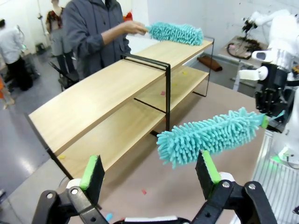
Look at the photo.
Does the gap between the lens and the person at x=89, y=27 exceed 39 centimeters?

yes

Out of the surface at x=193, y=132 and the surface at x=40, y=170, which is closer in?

the surface at x=193, y=132

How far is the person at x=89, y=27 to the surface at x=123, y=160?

66.5 centimeters

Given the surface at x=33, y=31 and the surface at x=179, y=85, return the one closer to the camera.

the surface at x=179, y=85

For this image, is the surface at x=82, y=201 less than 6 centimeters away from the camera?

no

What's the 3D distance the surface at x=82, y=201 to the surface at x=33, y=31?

461.5 centimeters

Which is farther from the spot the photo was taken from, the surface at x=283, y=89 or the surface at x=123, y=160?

the surface at x=123, y=160

